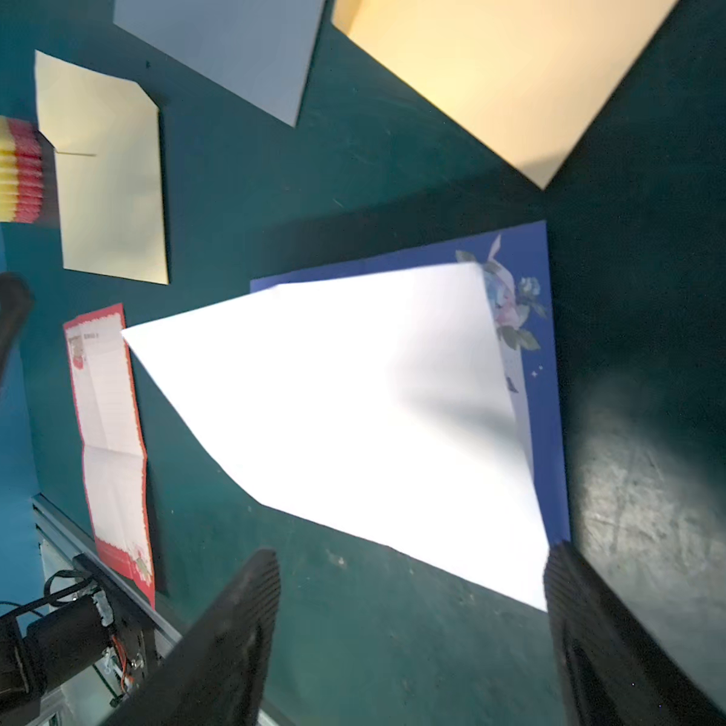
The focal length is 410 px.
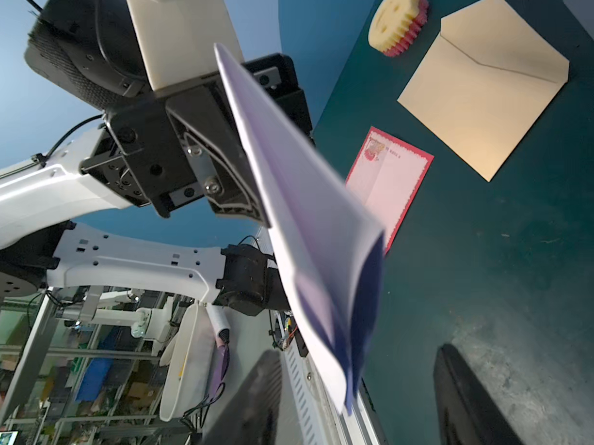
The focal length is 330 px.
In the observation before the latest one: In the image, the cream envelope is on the right.
